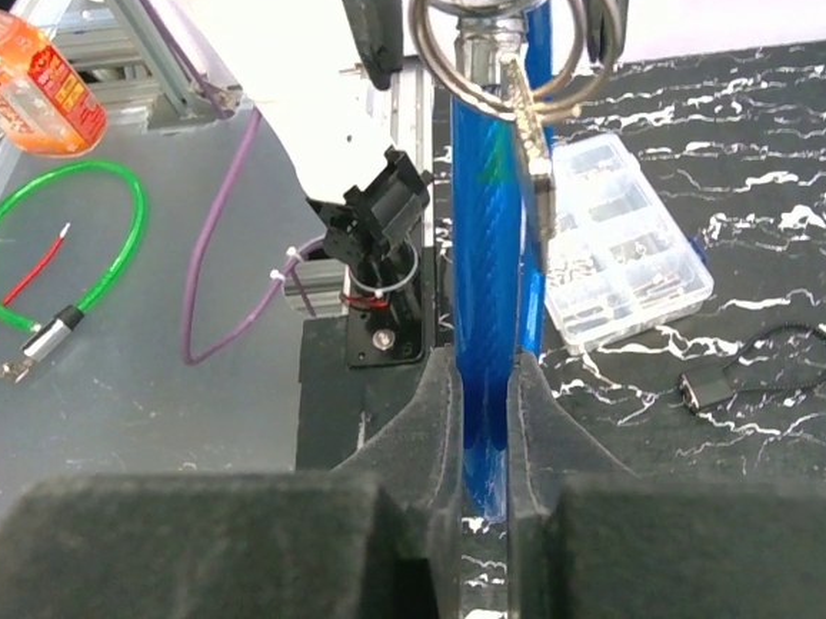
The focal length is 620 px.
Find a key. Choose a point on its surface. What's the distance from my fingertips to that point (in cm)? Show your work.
Where the fingertips would meet: at (464, 355), depth ≈ 14.9 cm
Key: at (535, 176), depth ≈ 9.2 cm
Forward = object depth - fingertip depth = 9.2 - 14.9 = -5.7 cm
Right of the fingertips ≈ 1.4 cm
Down from the fingertips ≈ -3.3 cm
Straight-line distance = √(forward² + right² + down²) = √((-5.7)² + 1.4² + (-3.3)²) = 6.7 cm
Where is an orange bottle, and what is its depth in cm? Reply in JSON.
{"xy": [2, 62], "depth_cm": 62.0}
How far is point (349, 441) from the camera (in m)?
0.512
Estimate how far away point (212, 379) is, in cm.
55.5
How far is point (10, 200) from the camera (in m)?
0.690
